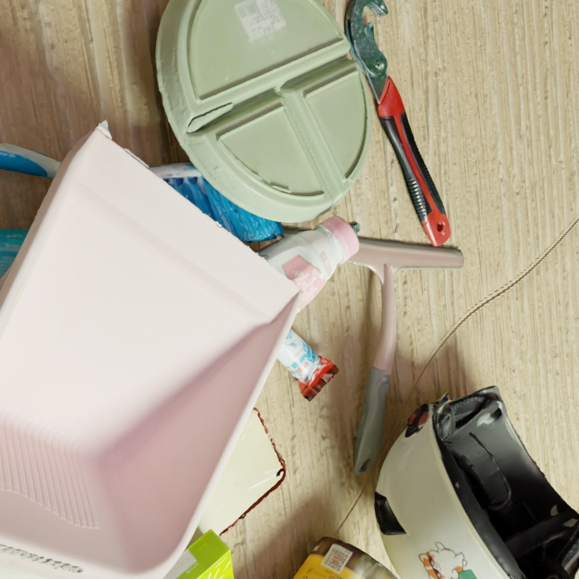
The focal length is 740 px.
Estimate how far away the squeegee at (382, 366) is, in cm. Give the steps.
Endpoints: (454, 247), (354, 471)
True span ~ 25.1 cm
Span in the image = sqrt((454 - 354)**2 + (471 - 247)**2) = 245 px
Distance from the camera = focal length * true span / span in the image = 740 * 25.1 / 245 = 75.8 cm
